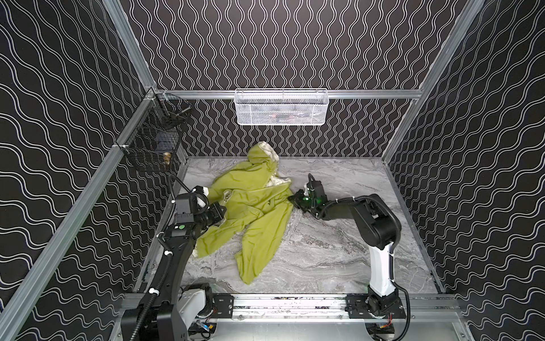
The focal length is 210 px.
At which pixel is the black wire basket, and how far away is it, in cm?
(152, 139), 94.9 cm
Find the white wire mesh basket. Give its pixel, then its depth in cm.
(307, 109), 96.0 cm
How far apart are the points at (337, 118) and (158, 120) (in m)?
0.874
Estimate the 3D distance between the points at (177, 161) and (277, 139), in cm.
59.0
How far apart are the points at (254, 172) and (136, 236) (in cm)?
56.4
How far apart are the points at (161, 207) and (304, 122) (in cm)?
79.4
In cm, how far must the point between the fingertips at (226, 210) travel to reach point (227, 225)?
12.4
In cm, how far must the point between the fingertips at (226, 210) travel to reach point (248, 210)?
13.5
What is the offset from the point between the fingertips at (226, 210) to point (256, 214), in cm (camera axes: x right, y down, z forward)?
10.6, 3.4, 11.0
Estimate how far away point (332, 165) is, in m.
1.193
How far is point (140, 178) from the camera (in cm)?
86.8
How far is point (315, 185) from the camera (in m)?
0.819
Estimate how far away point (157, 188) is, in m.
1.001
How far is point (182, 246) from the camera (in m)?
0.532
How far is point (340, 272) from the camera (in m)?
0.844
